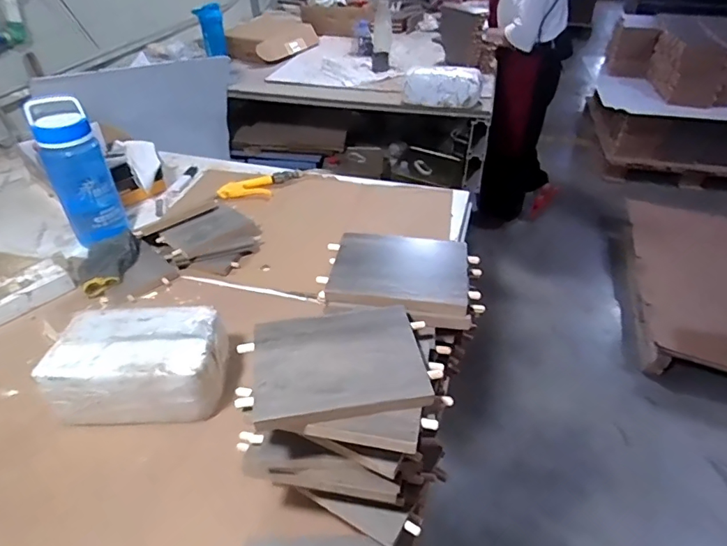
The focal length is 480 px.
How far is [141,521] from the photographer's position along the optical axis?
48.3 cm

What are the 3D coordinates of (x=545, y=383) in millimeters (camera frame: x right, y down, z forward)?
(702, 427, 1839)

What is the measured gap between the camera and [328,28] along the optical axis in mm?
2526

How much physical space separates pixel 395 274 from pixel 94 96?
1.51 m

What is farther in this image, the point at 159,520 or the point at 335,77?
the point at 335,77

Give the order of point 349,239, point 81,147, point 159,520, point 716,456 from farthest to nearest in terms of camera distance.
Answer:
point 716,456
point 81,147
point 349,239
point 159,520

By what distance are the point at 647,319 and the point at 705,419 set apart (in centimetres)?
42.4

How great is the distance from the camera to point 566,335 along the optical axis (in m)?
2.06

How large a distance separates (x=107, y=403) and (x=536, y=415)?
60.94 inches

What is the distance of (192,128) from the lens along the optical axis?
6.025 ft

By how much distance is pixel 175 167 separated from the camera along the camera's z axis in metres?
1.29

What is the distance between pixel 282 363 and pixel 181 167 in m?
1.02

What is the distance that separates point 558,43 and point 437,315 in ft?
6.82

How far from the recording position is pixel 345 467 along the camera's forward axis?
1.455ft

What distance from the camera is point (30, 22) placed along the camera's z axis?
144.8cm

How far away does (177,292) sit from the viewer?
848 mm

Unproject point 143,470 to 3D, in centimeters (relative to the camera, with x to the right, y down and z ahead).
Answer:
(-24.5, 21.9, 53.0)

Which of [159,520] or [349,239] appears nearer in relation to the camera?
[159,520]

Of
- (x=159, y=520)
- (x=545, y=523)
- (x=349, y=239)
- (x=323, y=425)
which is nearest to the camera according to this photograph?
(x=323, y=425)

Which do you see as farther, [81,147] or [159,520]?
[81,147]

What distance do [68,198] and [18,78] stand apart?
0.82m

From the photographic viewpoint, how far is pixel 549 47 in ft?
6.87

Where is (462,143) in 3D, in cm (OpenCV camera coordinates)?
(39.4, -51.3, 188.6)
